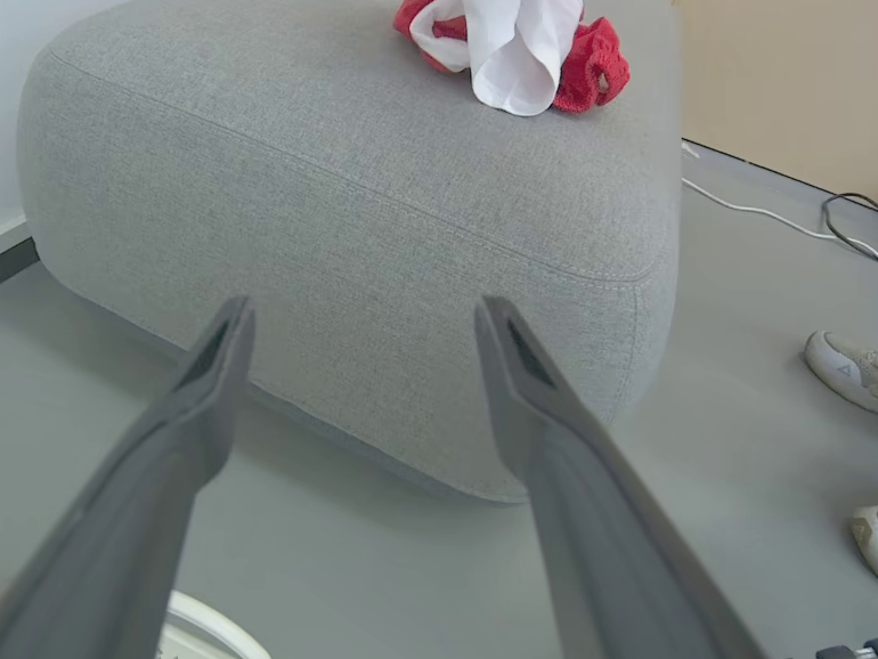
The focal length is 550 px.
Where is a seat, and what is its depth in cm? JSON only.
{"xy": [362, 168], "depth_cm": 38.2}
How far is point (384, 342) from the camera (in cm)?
40.1
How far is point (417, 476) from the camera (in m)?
0.491
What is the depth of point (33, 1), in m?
0.543
